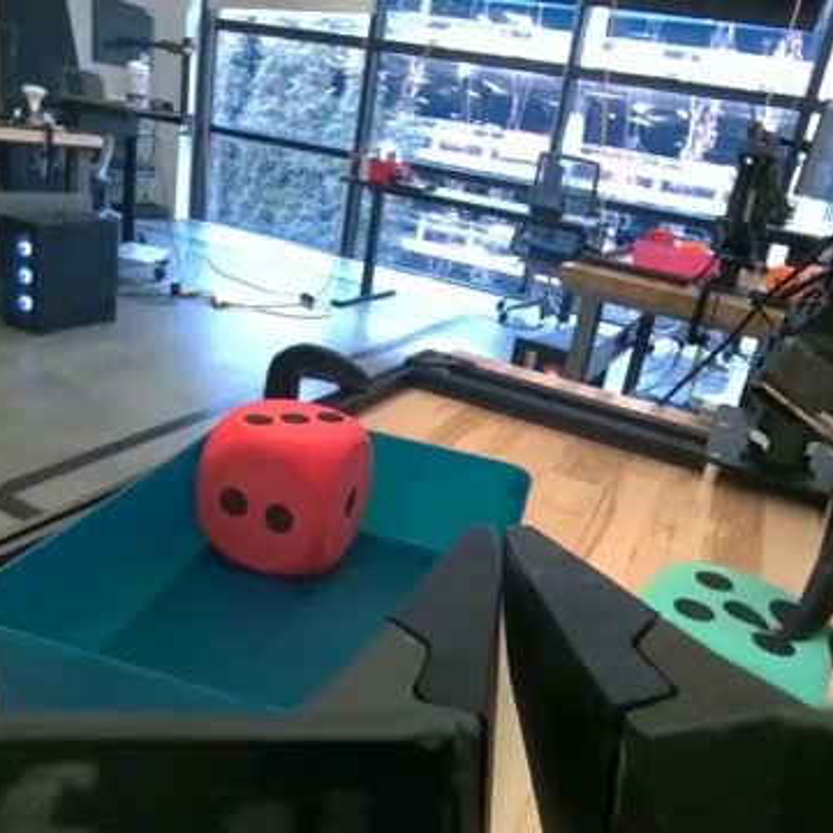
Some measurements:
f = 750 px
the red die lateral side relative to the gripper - Left
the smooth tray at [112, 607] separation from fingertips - 11.9 inches
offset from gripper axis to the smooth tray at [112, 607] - Left by 6.5 inches, down by 5.8 inches
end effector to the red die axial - 10.4 inches
